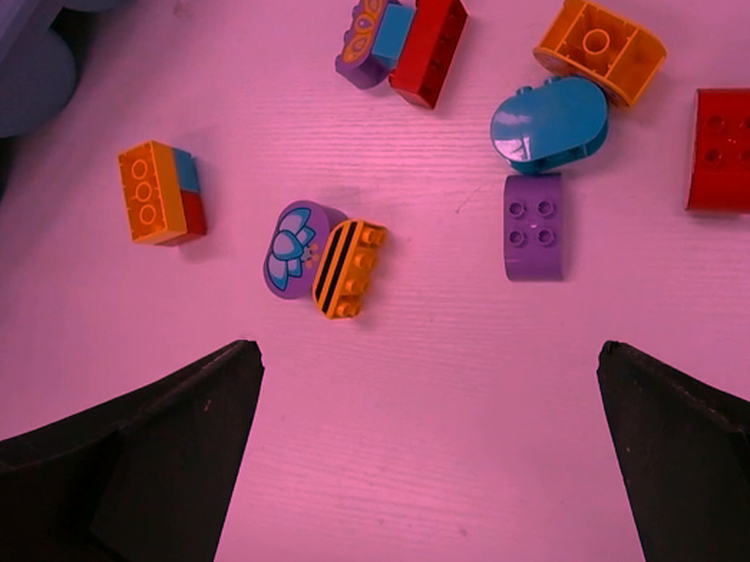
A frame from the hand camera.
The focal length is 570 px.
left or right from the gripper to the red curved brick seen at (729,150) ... Right.
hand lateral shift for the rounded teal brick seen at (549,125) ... 6.4 centimetres right.
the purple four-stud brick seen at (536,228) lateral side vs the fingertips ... Right.
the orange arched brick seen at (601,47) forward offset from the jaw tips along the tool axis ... 20.3 centimetres.
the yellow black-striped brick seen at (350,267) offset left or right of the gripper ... 4.6 centimetres left.
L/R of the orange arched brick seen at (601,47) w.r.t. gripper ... Right.
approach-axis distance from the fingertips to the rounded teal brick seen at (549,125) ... 17.5 centimetres.
